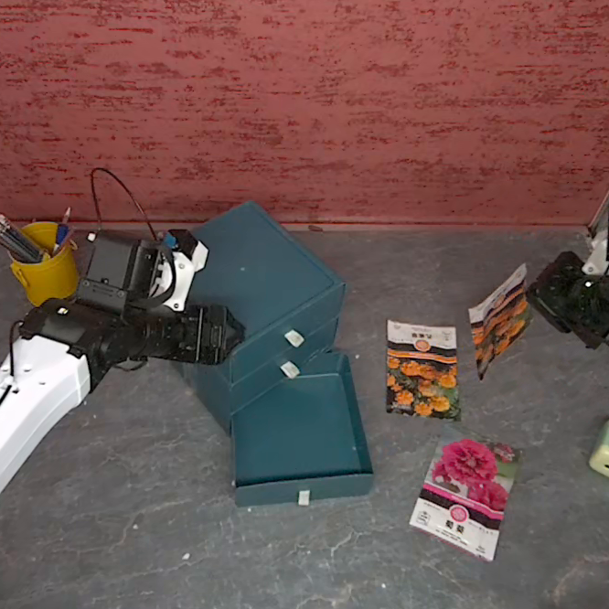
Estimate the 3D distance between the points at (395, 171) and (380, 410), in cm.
42.9
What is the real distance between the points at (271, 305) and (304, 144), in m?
0.399
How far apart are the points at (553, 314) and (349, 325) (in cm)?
39.6
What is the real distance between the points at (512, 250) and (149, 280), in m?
0.797
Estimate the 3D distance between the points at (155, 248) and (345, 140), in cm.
56.3
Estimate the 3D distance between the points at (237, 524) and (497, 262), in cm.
66.0
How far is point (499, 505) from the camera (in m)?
0.902
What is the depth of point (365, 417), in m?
0.990
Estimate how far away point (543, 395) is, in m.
1.020
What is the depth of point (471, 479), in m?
0.924
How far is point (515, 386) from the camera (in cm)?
102.8
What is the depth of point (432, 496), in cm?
91.0
